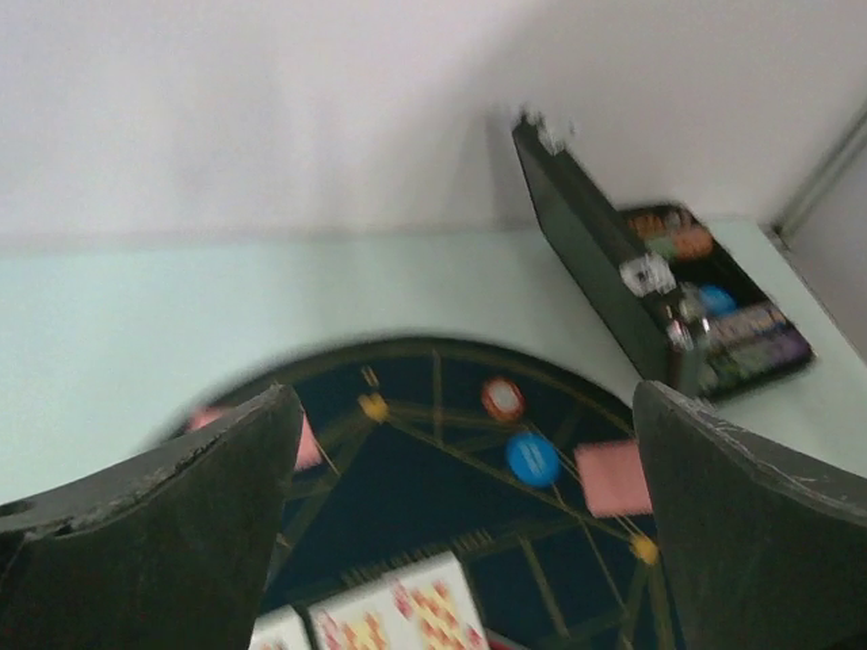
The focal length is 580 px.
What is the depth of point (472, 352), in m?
0.642
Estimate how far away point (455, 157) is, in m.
0.674
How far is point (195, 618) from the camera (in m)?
0.093
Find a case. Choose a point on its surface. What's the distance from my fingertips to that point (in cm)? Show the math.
Where the fingertips would meet: pixel (460, 395), depth ≈ 14.9 cm
Case: pixel (631, 271), depth ≈ 45.7 cm
Forward = object depth - fingertip depth = 45.7 - 14.9 = 30.8 cm
Right of the fingertips ≈ 12.9 cm
Down from the fingertips ≈ -6.1 cm
Distance = √(forward² + right² + down²) = √(30.8² + 12.9² + (-6.1)²) = 33.9 cm
